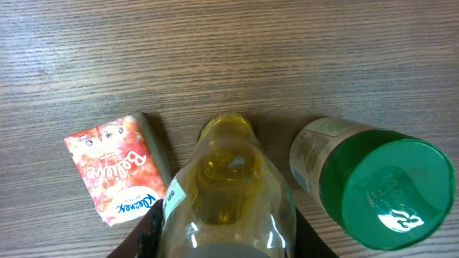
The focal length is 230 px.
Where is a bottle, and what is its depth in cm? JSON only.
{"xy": [374, 173], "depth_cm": 11.9}
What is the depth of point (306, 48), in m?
0.19
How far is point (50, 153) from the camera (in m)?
0.18
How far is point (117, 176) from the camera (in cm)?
16.4
